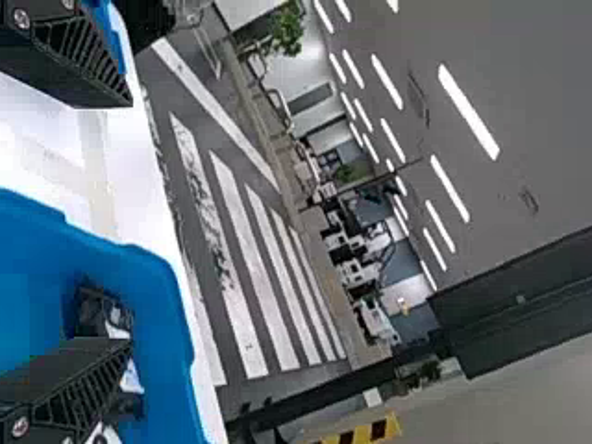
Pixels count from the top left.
1. If you measured from the camera, would the spot at x=526, y=317 or the spot at x=274, y=171 be closer? Use a full sentence.
From the camera's viewpoint, the closer of the spot at x=526, y=317 and the spot at x=274, y=171 is the spot at x=526, y=317.
2. The spot at x=169, y=163 — depth? Report lengths in feet. No need to be exact. Use a full sentence.
Along the camera's viewing axis, the spot at x=169, y=163 is 10 feet out.
3. is the camera less than 21 feet away from the spot at x=550, y=130
True or false?
True.
4. I'd like the distance from the camera to the spot at x=456, y=252. Report lengths in feet. No need to be exact. Use a full sentence.
The distance between the lens and the spot at x=456, y=252 is 27 feet.
5. For the spot at x=243, y=276 and the spot at x=320, y=222, which is farther from the camera? Use a full sentence.
Of the spot at x=243, y=276 and the spot at x=320, y=222, the one with the larger depth is the spot at x=320, y=222.
6. How far is the spot at x=320, y=222 away from the spot at x=274, y=171? Report lengths in feet. No need to be exact. Use a full sentence.
Going straight from the spot at x=320, y=222 to the spot at x=274, y=171 covers 4 feet.
